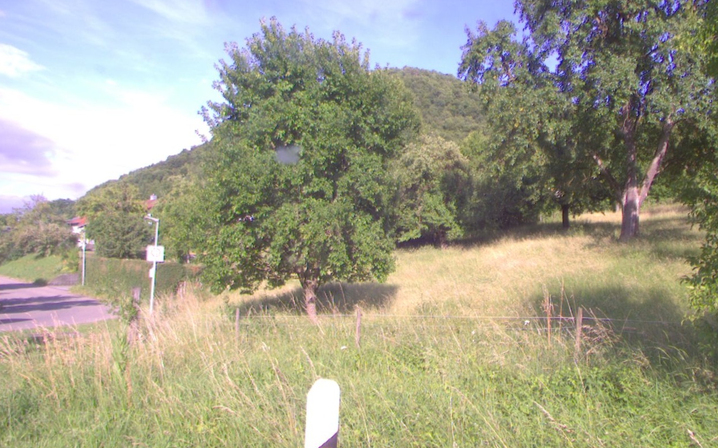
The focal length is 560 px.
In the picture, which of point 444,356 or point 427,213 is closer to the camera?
point 444,356

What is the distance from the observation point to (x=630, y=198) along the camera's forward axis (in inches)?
1018

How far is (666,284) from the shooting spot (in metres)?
14.1

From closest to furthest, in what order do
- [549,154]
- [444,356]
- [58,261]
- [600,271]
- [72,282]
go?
1. [444,356]
2. [600,271]
3. [549,154]
4. [72,282]
5. [58,261]

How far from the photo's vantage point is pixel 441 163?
119 ft

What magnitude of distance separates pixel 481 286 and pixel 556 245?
32.5 feet

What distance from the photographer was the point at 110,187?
6778 centimetres

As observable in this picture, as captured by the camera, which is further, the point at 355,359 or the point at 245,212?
the point at 245,212

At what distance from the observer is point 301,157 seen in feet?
51.5

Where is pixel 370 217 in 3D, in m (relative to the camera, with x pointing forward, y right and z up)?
(14.57, 0.34, 0.14)

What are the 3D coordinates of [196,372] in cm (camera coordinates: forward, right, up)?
(782, -219, -195)

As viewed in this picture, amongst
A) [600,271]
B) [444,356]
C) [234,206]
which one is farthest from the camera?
[600,271]

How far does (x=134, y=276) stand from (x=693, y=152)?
34.0m

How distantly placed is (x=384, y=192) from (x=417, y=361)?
720 cm

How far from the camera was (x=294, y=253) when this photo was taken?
15.4 metres

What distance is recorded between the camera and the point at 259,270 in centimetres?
1707

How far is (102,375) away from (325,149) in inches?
358

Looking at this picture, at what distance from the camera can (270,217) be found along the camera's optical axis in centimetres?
1344

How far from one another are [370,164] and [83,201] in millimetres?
60875

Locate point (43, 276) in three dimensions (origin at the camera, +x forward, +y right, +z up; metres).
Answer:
(56.81, -29.62, -4.96)

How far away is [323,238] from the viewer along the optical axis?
40.9 ft

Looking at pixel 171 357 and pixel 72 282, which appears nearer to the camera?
pixel 171 357

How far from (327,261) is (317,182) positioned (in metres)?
1.87
